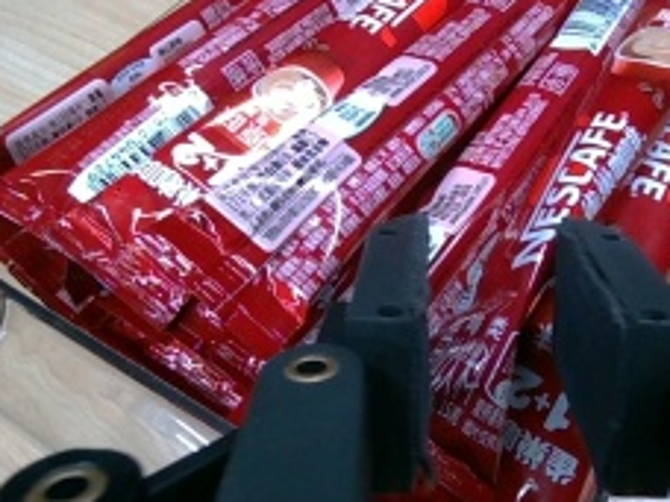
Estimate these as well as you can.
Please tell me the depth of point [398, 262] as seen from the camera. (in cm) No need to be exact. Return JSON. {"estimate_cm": 8}
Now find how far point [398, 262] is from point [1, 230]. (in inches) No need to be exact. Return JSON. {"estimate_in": 4}
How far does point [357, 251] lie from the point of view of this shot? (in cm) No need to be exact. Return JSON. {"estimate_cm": 11}
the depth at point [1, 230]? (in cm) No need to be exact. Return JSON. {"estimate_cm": 14}
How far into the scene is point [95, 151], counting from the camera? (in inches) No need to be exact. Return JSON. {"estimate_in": 5}
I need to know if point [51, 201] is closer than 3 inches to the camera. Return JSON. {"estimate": false}
